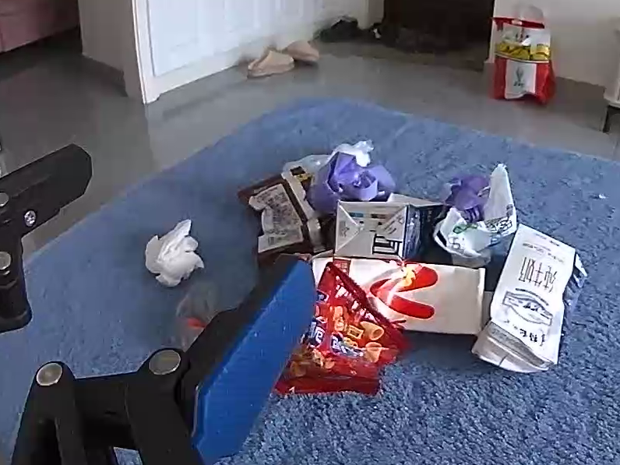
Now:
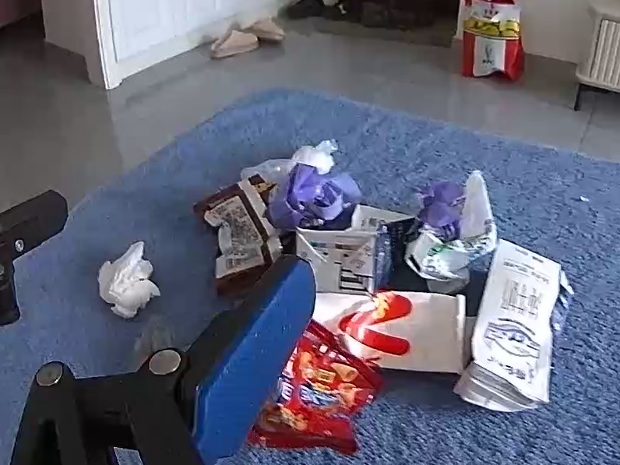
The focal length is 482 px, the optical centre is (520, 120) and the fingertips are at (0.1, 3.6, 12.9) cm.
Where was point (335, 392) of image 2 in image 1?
[362, 349]
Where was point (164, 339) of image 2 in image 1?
[203, 305]
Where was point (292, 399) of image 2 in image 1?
[323, 344]
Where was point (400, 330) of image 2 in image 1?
[425, 297]
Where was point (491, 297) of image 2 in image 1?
[509, 271]
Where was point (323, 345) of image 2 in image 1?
[355, 303]
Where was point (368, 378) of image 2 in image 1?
[394, 338]
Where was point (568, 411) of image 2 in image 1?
[577, 377]
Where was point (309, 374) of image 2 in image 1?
[340, 327]
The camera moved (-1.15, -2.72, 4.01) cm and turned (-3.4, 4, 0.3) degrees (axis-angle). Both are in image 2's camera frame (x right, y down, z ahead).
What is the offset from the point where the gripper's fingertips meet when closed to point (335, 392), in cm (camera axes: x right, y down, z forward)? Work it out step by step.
In image 1: (362, 349)
Lens distortion: too large to triangulate
Estimated depth ≈ 22.6 cm
Right of the camera ≈ -10.5 cm
Down from the camera ≈ 15.4 cm
Offset = (right, down, depth) − fingertips = (-10.5, 15.4, 22.6) − (0.1, 3.6, 12.9) = (-10.6, 11.8, 9.7) cm
Between the fingers? no
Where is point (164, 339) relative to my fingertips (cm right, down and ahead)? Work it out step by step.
In image 1: (203, 305)
Lens distortion: too large to triangulate
Estimated depth ≈ 22.1 cm
Right of the camera ≈ -22.8 cm
Down from the camera ≈ 14.0 cm
Offset = (right, down, depth) − fingertips = (-22.8, 14.0, 22.1) − (0.1, 3.6, 12.9) = (-22.9, 10.4, 9.2) cm
Between the fingers? no
